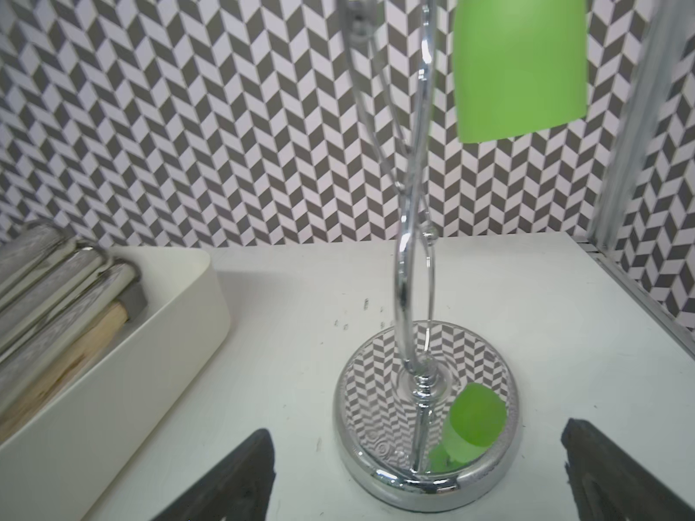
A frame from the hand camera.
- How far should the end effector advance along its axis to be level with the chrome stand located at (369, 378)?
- 111 mm
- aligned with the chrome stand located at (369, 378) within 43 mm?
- no
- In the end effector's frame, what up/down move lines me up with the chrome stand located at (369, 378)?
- 92 mm down
